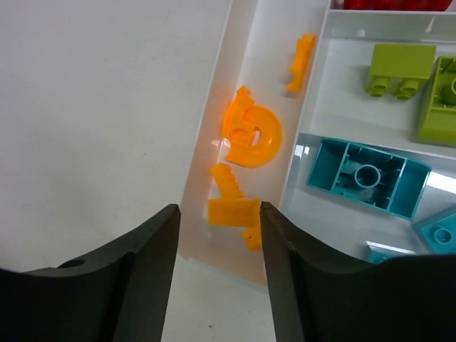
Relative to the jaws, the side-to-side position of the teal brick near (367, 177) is 8.3 centimetres right.
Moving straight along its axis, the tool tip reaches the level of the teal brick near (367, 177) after 1.8 centimetres.
